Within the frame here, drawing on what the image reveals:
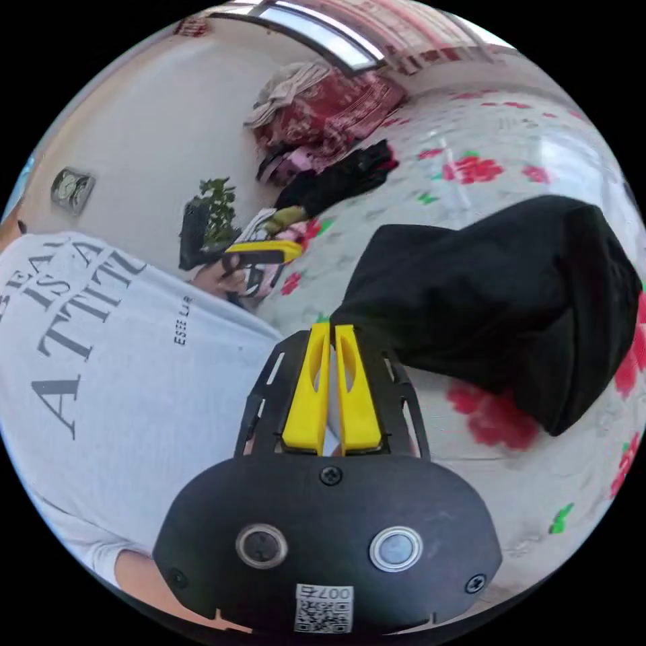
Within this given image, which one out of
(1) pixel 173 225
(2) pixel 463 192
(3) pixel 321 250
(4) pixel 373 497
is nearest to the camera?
(4) pixel 373 497

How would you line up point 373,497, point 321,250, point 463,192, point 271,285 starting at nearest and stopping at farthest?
1. point 373,497
2. point 463,192
3. point 321,250
4. point 271,285

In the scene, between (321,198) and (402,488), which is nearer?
(402,488)

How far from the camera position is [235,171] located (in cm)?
102.3

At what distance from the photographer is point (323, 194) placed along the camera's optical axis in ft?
1.923

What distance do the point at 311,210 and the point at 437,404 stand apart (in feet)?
2.382

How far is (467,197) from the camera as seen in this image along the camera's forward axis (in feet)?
0.801

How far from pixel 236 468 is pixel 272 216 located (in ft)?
2.337

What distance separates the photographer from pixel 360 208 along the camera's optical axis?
0.465 meters

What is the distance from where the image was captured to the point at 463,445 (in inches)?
5.90

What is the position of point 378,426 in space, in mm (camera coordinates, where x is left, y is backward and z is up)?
(-20, -64, -35)

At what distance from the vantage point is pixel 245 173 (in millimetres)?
1061

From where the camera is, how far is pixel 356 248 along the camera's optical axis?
0.403m

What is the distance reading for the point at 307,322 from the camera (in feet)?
1.367

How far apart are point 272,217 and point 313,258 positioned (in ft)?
0.801

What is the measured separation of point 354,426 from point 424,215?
39.3 centimetres

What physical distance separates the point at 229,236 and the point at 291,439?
3.320ft

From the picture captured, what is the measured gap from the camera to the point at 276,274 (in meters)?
0.638

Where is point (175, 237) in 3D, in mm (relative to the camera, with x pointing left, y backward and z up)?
(1082, -1026, 681)

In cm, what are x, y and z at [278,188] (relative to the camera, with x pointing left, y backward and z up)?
(33.6, -114.2, 105.6)

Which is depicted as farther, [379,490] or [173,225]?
[173,225]

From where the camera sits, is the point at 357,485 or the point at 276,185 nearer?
the point at 357,485

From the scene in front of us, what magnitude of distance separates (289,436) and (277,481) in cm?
1.9
